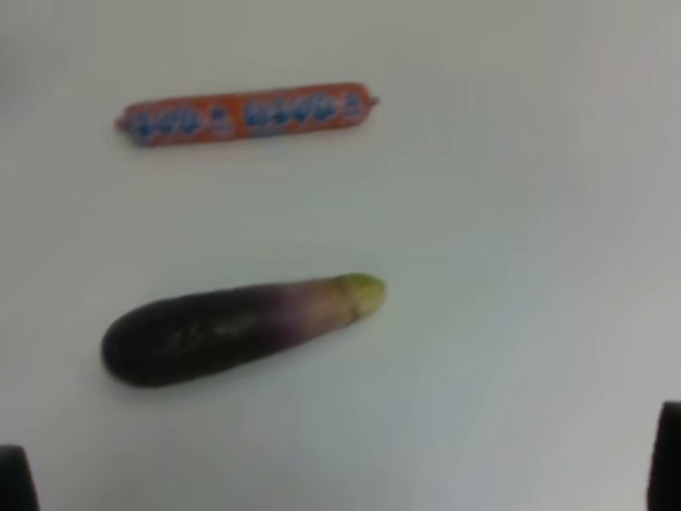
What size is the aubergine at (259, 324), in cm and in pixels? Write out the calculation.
Real size ≈ 15.7 cm
Endpoints: (101, 355), (383, 301)
Apparent size = √((383 − 101)² + (355 − 301)²) = 287 px
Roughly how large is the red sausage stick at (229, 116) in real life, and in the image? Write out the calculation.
Real size ≈ 18.4 cm
Endpoints: (116, 127), (376, 104)
Apparent size = √((376 − 116)² + (127 − 104)²) = 261 px
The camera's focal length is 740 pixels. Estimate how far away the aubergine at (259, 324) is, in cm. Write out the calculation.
Distance from the camera = focal length × real size ÷ apparent size = 740 × 15.7 ÷ 287 = 40.5 cm
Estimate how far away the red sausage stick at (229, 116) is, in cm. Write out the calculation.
Distance from the camera = focal length × real size ÷ apparent size = 740 × 18.4 ÷ 261 = 52.2 cm
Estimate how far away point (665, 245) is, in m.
0.471
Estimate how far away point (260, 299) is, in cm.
40.7
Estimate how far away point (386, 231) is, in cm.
48.0
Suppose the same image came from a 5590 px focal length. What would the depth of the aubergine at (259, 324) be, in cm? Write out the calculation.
Distance from the camera = focal length × real size ÷ apparent size = 5590 × 15.7 ÷ 287 = 305.8 cm
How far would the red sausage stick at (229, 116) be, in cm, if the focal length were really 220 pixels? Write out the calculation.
Distance from the camera = focal length × real size ÷ apparent size = 220 × 18.4 ÷ 261 = 15.5 cm
